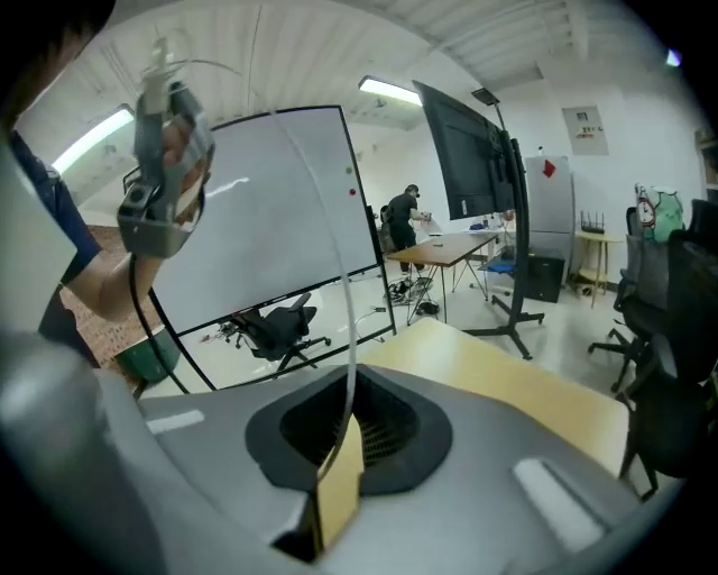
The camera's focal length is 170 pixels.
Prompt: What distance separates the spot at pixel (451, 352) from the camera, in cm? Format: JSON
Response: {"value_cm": 37.9}

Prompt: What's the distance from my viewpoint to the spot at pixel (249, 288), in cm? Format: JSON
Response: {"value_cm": 73.1}

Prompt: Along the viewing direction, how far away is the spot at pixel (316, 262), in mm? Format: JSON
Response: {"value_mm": 816}

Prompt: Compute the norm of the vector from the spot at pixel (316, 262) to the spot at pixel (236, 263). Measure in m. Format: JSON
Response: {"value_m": 0.382}

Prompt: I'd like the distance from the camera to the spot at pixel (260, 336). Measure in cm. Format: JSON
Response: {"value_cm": 107.8}

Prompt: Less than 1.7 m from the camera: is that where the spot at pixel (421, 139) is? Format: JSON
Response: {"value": false}

